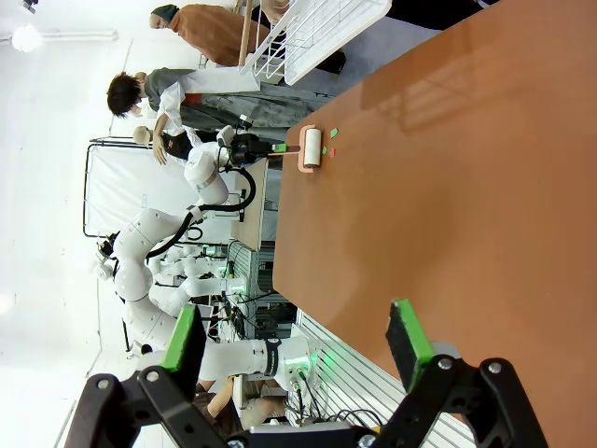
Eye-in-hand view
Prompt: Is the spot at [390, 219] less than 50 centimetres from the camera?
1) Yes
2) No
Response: 2) No

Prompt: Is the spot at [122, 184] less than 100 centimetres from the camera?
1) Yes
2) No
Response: 2) No

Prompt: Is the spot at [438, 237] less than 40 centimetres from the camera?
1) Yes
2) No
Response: 2) No

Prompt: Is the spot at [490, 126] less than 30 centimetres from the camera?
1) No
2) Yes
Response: 1) No

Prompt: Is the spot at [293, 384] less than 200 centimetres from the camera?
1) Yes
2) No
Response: 1) Yes

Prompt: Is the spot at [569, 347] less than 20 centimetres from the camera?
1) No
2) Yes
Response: 1) No

